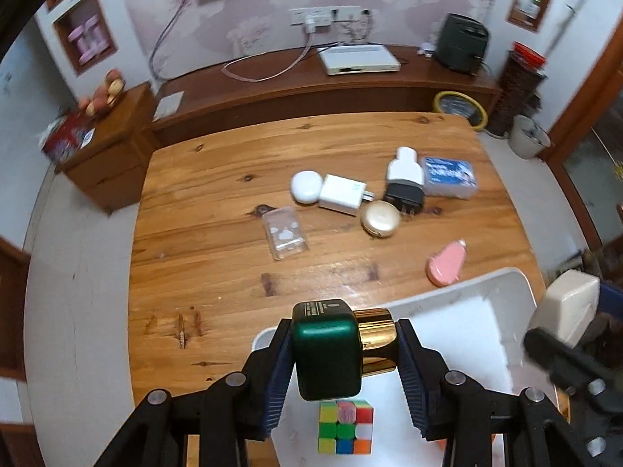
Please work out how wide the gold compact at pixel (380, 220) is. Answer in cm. 6
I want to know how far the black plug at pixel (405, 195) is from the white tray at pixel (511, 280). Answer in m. 0.19
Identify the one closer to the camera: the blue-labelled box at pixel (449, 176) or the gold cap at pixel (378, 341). gold cap
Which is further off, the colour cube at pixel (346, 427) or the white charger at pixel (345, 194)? white charger
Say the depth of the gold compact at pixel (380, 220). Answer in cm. 36
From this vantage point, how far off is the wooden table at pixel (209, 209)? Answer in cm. 38
